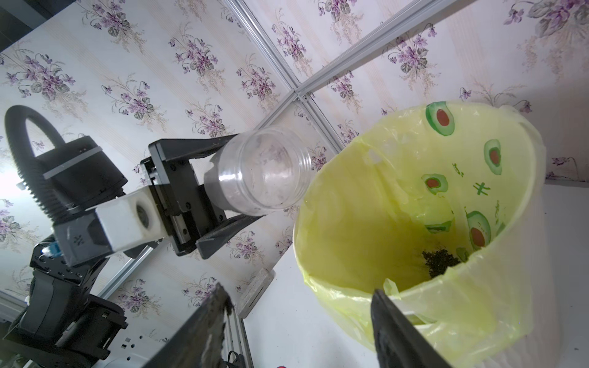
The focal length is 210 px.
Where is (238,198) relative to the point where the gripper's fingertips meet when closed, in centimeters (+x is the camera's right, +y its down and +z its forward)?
(-4.7, -3.9, 6.9)

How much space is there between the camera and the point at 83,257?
5.08 inches

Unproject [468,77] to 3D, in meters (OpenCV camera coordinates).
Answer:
(0.336, -0.193, 0.404)

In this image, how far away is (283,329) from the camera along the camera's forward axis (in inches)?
22.90

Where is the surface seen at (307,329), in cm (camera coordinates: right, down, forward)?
(2.7, 35.0, 53.0)

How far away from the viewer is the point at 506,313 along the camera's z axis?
135 millimetres

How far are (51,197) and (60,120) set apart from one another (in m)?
0.59

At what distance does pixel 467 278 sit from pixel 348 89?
0.61 meters

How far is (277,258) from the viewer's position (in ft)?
2.87

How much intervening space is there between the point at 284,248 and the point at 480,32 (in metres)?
0.82

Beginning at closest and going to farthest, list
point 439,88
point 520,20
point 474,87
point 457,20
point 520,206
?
point 520,206
point 520,20
point 457,20
point 474,87
point 439,88

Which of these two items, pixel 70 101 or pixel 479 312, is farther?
pixel 70 101

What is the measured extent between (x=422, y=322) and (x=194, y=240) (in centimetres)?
21.7

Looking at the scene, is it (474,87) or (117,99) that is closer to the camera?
(474,87)

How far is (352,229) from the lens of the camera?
0.37 meters

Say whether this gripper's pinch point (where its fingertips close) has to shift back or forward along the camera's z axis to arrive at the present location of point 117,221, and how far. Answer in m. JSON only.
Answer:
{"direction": "forward", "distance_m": 0.038}

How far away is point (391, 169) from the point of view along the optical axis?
34.0 cm

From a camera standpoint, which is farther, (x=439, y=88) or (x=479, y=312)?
(x=439, y=88)

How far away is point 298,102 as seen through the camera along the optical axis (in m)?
0.82

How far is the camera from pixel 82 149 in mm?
198

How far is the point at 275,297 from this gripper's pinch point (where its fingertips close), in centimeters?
67.2

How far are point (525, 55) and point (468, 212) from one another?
0.860 ft

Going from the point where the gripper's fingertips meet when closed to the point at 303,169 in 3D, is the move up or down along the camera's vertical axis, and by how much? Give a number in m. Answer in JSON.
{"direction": "up", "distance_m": 0.062}

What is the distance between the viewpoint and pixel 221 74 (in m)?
0.71

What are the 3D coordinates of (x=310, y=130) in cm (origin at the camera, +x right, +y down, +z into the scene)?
(5.8, -20.6, 86.8)

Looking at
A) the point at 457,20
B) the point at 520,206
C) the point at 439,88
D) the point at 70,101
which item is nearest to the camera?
the point at 520,206

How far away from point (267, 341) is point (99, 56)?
0.89 metres
